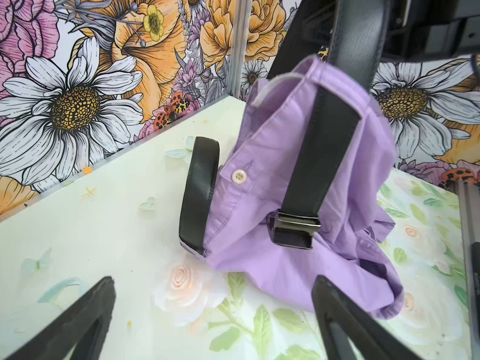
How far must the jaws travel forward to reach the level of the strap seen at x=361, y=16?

about 8.3cm

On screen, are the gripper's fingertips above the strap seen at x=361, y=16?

no

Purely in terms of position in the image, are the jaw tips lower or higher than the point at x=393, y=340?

higher

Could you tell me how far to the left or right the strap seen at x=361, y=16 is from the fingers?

right by 8.6cm

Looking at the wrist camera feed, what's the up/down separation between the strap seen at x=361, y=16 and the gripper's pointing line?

up by 11.2cm

